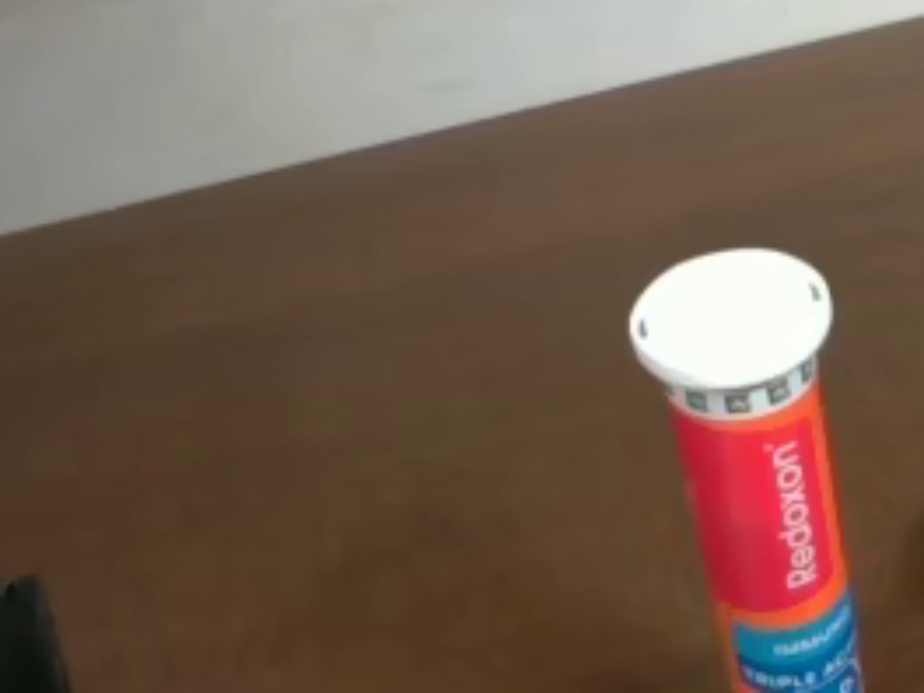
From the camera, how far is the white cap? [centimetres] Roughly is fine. about 18 centimetres
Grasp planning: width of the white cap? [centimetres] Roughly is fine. about 3 centimetres
